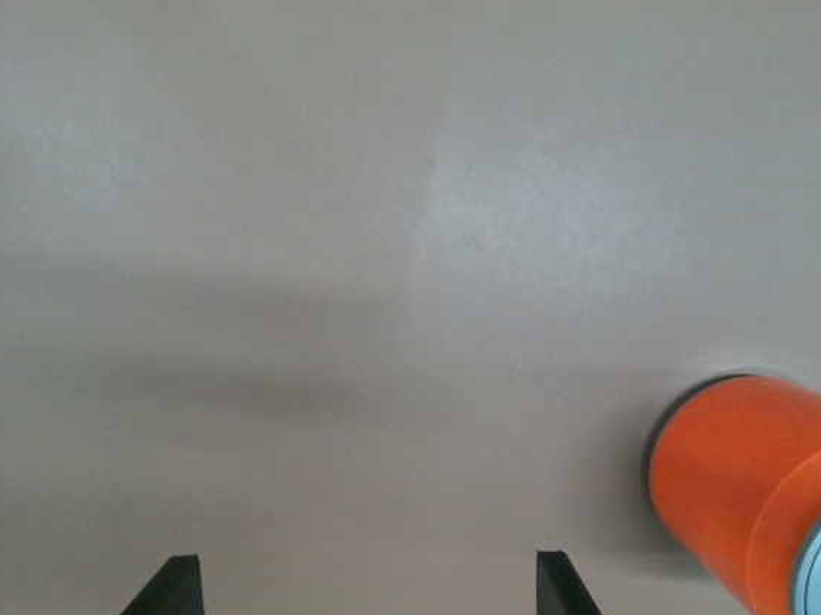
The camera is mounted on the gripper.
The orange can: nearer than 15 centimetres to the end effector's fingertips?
nope
